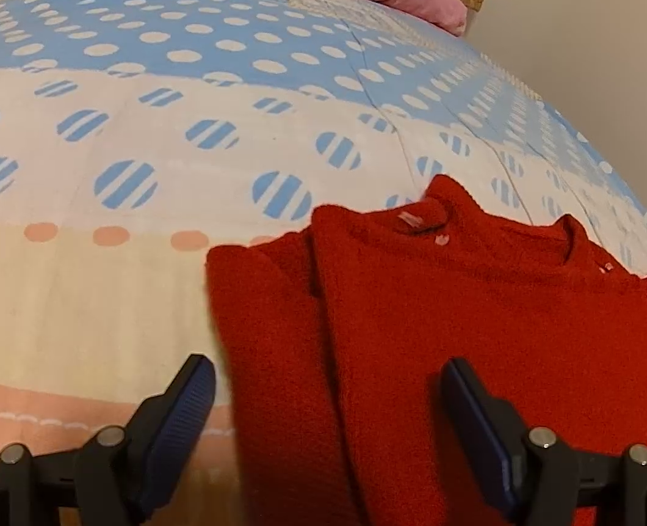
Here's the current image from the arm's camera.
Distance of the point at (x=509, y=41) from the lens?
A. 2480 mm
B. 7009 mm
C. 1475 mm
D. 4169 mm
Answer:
C
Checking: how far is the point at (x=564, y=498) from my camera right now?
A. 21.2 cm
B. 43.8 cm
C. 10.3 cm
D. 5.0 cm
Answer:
D
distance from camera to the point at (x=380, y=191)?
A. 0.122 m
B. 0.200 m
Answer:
B
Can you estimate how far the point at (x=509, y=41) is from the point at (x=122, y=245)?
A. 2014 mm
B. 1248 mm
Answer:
A
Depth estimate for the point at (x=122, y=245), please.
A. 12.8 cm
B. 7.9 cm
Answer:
A
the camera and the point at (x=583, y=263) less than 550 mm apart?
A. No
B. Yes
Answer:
B
